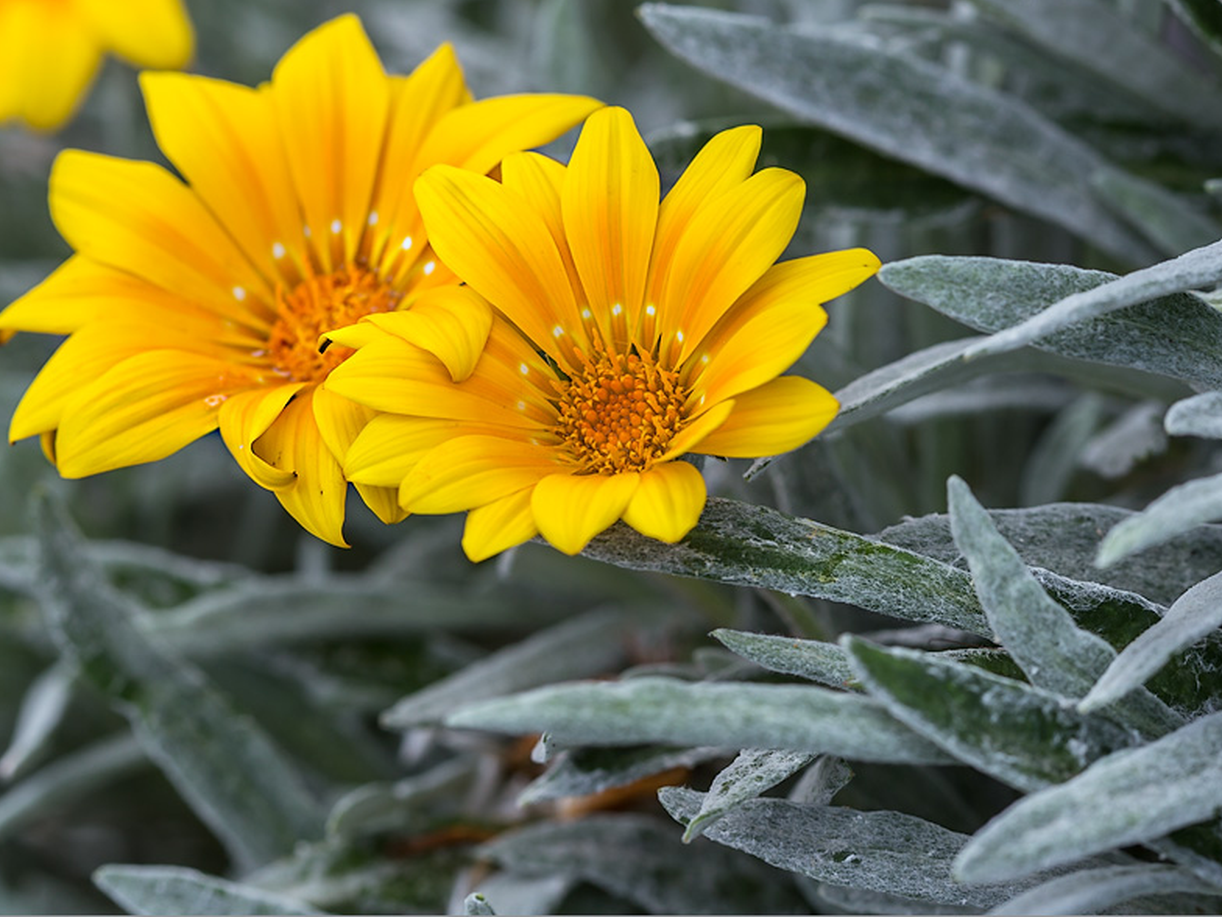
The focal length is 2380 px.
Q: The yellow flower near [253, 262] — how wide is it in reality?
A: A gripper closing on the yellow flower near [253, 262] needs an opening of about 8 centimeters.
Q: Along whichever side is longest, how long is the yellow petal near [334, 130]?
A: From one end to the other, the yellow petal near [334, 130] is roughly 3 centimeters.
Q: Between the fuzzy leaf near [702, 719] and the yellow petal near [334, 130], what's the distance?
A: The segment joining the fuzzy leaf near [702, 719] and the yellow petal near [334, 130] has a length of 11 centimeters.
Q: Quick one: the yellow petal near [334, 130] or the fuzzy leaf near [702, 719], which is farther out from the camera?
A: Seen from the camera, of the fuzzy leaf near [702, 719] and the yellow petal near [334, 130] the further one is the yellow petal.
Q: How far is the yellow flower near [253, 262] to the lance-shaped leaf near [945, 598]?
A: The Euclidean distance from the yellow flower near [253, 262] to the lance-shaped leaf near [945, 598] measures 11 centimeters.
